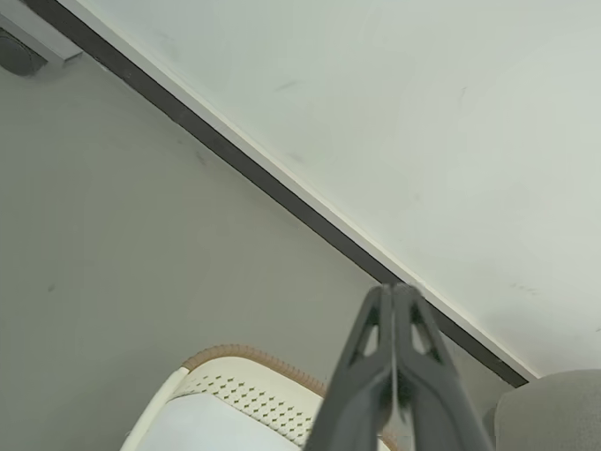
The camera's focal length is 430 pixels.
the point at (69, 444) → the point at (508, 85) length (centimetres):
70.3
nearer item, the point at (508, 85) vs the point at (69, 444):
point at (69, 444)
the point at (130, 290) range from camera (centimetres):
59.3
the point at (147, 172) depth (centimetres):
72.3
